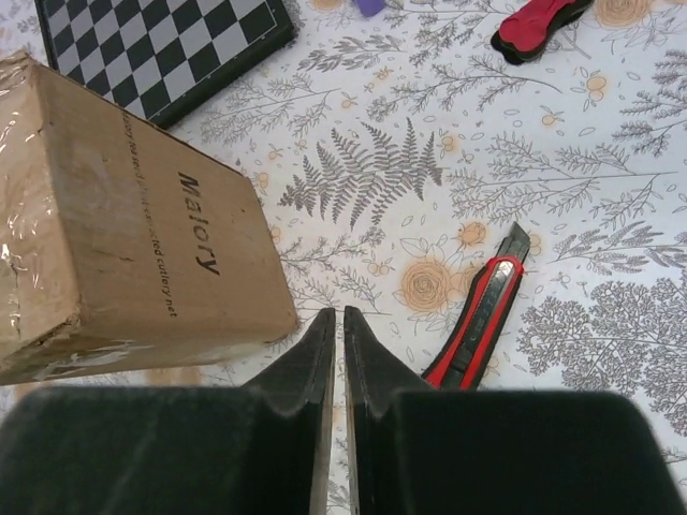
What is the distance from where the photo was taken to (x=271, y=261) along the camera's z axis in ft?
1.257

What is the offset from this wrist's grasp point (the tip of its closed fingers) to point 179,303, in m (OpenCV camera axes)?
(-0.097, 0.005, 0.103)

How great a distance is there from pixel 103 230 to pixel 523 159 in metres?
0.298

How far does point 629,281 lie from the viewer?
0.964ft

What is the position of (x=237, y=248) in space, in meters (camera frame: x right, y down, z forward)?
(-0.086, -0.011, 0.341)

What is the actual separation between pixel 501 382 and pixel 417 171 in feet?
0.605

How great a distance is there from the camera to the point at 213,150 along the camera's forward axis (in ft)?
1.482

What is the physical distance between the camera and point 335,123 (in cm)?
40.0

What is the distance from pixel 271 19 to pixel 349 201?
0.208m

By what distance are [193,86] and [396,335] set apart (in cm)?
33.6

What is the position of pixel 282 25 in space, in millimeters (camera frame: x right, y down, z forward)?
(-60, -234, 414)

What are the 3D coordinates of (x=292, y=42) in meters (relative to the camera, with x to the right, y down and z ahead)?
(-0.053, -0.227, 0.433)

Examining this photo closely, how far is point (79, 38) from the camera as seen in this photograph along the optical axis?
0.535 meters

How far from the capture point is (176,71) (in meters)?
0.460

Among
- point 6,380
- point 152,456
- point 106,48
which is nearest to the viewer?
point 152,456

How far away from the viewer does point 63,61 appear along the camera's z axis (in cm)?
54.1

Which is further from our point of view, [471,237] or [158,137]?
[471,237]

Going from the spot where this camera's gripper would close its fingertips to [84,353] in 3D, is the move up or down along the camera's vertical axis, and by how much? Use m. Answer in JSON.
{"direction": "down", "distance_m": 0.029}

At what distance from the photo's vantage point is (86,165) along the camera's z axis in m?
0.231

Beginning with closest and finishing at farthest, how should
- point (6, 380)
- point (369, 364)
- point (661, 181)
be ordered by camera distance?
point (369, 364), point (6, 380), point (661, 181)

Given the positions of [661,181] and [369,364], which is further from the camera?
[661,181]

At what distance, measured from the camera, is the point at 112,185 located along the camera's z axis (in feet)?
0.797

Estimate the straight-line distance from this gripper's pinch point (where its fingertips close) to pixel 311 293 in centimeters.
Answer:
23.7

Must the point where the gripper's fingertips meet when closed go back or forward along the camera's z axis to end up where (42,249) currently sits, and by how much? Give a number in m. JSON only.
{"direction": "forward", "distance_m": 0.049}

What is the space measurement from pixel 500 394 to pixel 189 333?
0.826ft

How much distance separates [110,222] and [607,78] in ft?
1.180
